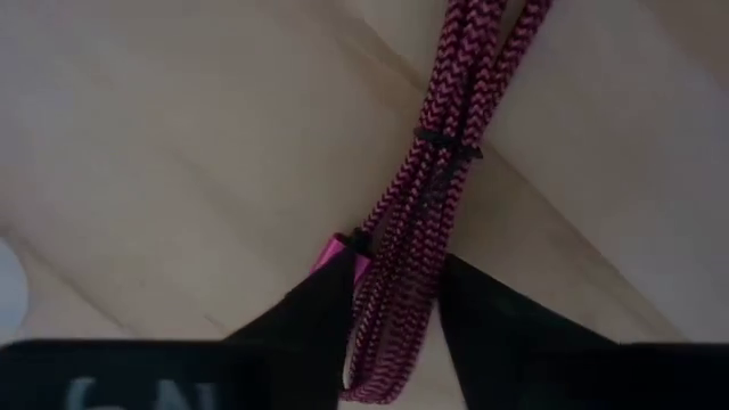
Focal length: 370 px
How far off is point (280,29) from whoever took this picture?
10.0cm
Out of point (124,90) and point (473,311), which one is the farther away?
point (124,90)
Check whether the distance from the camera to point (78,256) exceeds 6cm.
yes
